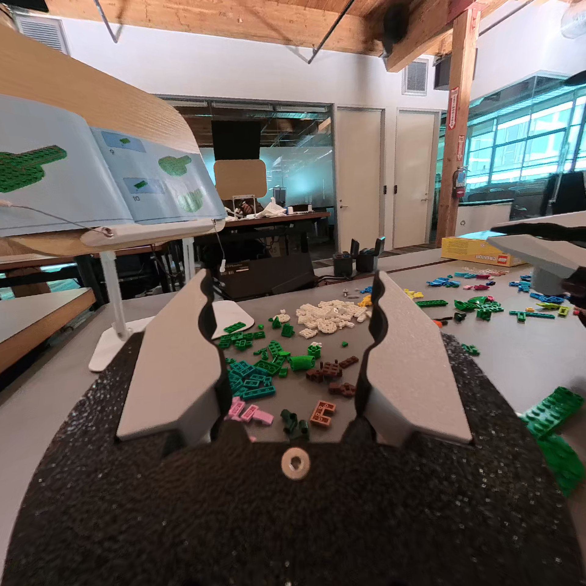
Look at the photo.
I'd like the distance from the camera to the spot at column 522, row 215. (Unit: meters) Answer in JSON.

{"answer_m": 3.911}

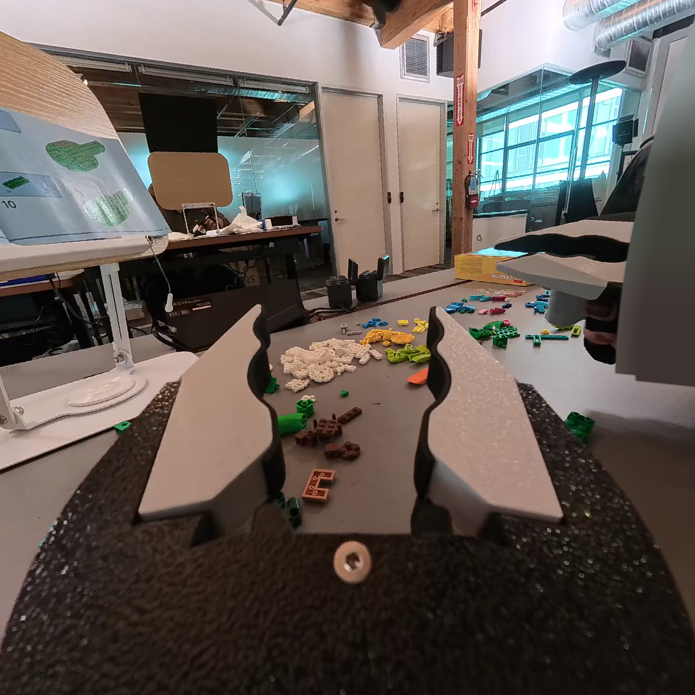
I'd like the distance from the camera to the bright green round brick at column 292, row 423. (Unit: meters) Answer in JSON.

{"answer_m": 0.270}

